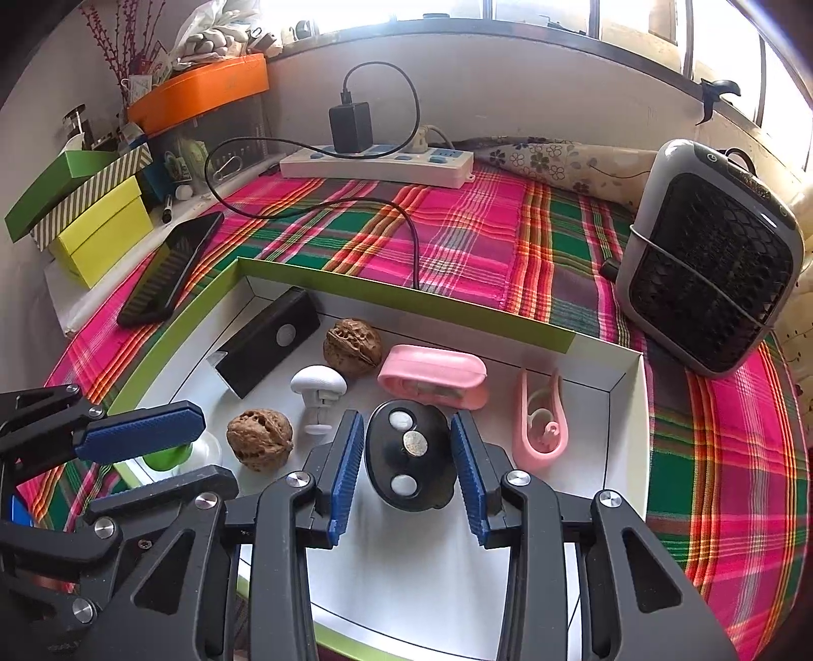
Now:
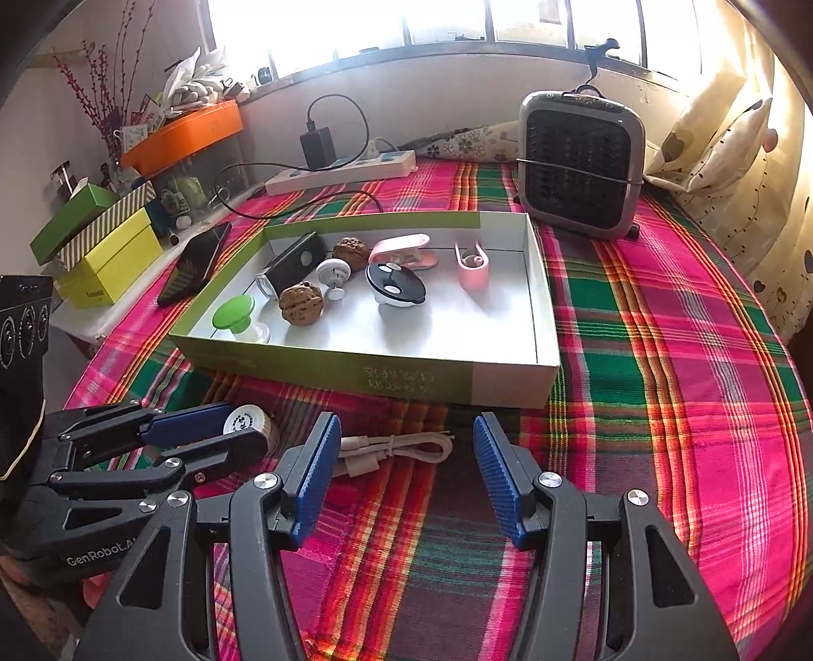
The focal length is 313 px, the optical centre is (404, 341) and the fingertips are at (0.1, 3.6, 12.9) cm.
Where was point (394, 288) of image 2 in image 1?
[408, 480]
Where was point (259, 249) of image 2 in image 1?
[230, 290]
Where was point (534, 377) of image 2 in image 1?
out of view
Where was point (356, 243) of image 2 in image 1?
[363, 340]
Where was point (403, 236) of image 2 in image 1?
[440, 352]
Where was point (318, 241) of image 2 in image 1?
[309, 304]
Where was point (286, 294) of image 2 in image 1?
[231, 436]
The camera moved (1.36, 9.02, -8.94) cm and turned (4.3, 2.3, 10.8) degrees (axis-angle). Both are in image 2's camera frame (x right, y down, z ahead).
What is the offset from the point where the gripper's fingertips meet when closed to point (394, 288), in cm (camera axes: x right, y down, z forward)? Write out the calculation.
In image 1: (408, 480)
Lens distortion: small
Corrected for the turn = (408, 480) rotated by (-4.3, -2.3, -10.8) degrees = (425, 507)
Parallax in y = 507 - 288 = 219 px
Pixels from centre = 507 - 341 = 166 px
Depth = (focal length × move down - pixels from centre × move ahead) / parallax = (313 × 9.02 - 166 × (-8.94)) / 219 = (2823.26 - (-1484.04)) / 219 = 4307.3 / 219 = 19.7 cm
Right of the camera = (x - centre x) × depth / focal length = (394 - 404) × 19.7 / 313 = -0.6 cm
Down from the camera = (y - centre y) × depth / focal length = (288 - 341) × 19.7 / 313 = -3.3 cm
Offset = (right, down, depth) - fingertips = (-0.6, -3.3, 19.7) - (0.1, 3.6, 12.9) = (-0.7, -6.9, 6.8) cm
Between the fingers? no
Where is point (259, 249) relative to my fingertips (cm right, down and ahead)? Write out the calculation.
In image 1: (230, 290)
Lens distortion: too large to triangulate
Depth by eye ≈ 26.7 cm
Right of the camera ≈ -13.9 cm
Down from the camera ≈ -8.7 cm
Offset = (right, down, depth) - fingertips = (-13.9, -8.7, 26.7) - (0.1, 3.6, 12.9) = (-14.0, -12.3, 13.8) cm
Between the fingers? no
